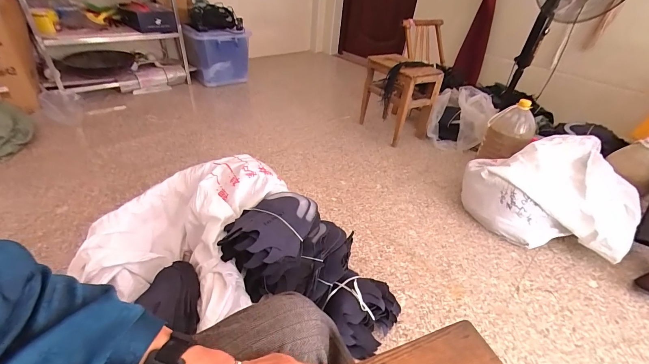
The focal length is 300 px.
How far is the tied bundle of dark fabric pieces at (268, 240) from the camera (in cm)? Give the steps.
Edge pixels: (239, 270), (316, 203)
Actual size ≈ 28.6 cm
Apparent size = √((316 − 239)² + (270 − 203)²) = 102 px
Depth = focal length × actual size / apparent size = 300 × 28.6 / 102 = 84.1 cm
